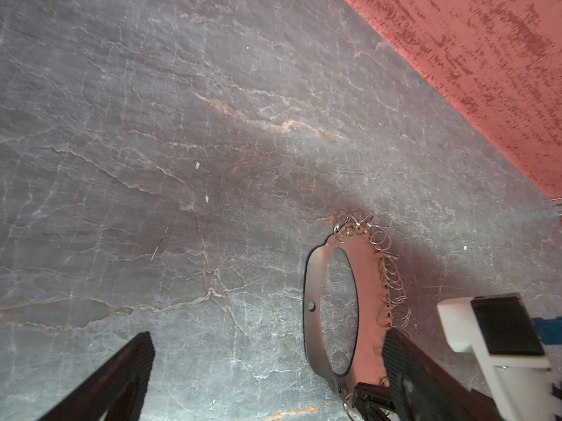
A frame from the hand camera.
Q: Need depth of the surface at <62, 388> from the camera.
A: 13.4 centimetres
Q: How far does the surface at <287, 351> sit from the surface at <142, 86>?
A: 24.9 centimetres
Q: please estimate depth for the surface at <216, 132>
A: 22.1 centimetres
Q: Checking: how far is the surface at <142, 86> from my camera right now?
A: 19.6 centimetres
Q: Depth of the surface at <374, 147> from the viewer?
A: 33.9 centimetres
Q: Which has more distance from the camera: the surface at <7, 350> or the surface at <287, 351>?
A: the surface at <287, 351>
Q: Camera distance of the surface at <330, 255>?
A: 25.7 centimetres
